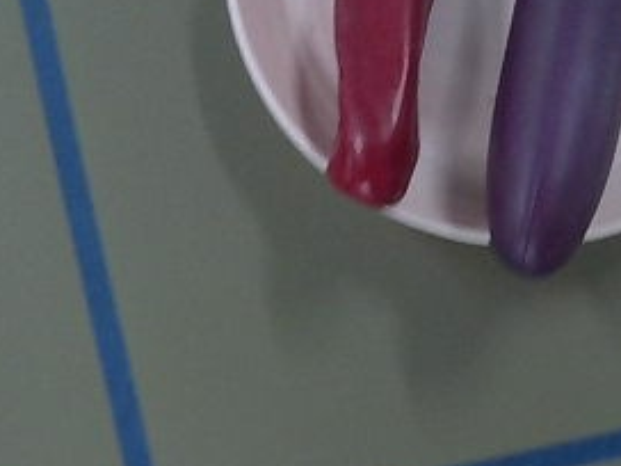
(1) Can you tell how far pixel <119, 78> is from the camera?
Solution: roughly 39.9 cm
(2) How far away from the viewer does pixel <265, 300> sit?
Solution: roughly 38.5 cm
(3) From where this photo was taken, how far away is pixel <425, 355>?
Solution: roughly 37.7 cm
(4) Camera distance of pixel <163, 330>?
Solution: roughly 38.8 cm
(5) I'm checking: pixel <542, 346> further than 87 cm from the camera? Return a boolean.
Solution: false
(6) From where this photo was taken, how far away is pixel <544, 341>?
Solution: roughly 37.3 cm
